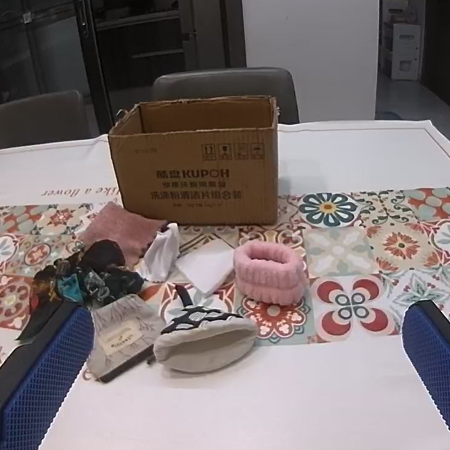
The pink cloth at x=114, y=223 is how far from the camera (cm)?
Approx. 52.6 centimeters.
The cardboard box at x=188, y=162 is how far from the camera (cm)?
Approx. 50.2 centimeters.
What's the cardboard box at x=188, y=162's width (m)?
Approx. 0.230 meters.
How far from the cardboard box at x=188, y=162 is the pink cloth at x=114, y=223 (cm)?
Approx. 14.6 centimeters.
